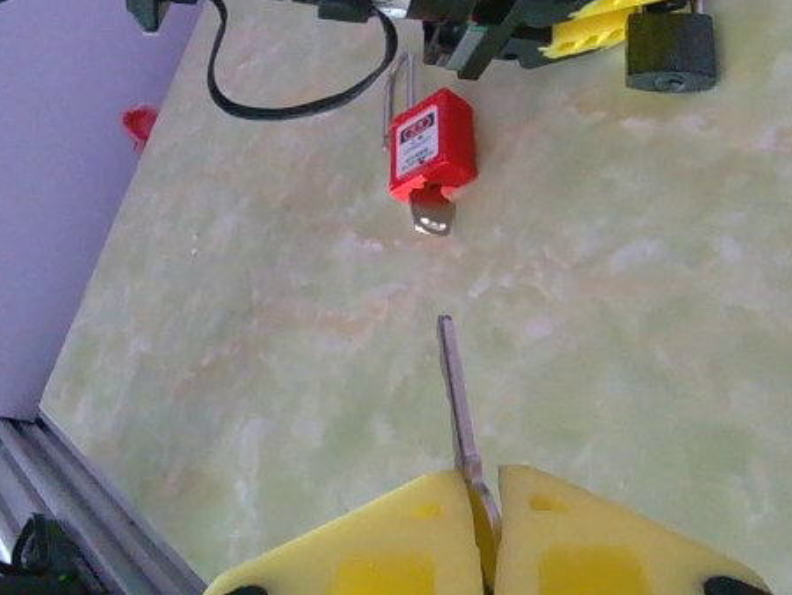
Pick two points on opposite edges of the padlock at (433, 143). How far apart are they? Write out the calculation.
Real size ≈ 4.5 cm
Edges: (386, 147), (474, 140)
Size in the image = √((474 - 386)² + (147 - 140)²) = 88 px
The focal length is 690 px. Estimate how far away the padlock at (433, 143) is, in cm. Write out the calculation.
Depth = focal length × real size / size in the image = 690 × 4.5 / 88 = 35.3 cm
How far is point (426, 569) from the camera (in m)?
0.07
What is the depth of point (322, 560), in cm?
6.7
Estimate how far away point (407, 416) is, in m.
0.30
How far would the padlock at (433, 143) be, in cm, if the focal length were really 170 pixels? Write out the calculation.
Depth = focal length × real size / size in the image = 170 × 4.5 / 88 = 8.7 cm
